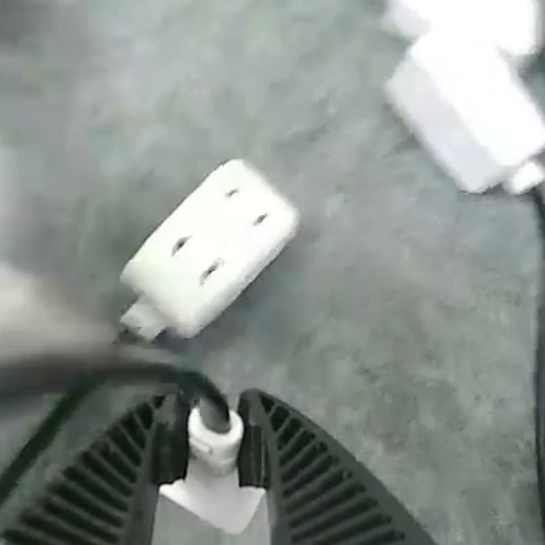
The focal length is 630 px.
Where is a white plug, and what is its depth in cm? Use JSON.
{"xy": [227, 231], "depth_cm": 19.1}
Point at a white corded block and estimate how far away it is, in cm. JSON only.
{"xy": [463, 101], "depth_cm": 19.4}
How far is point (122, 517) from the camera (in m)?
0.092
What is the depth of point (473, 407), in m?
0.205
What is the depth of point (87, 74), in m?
0.219
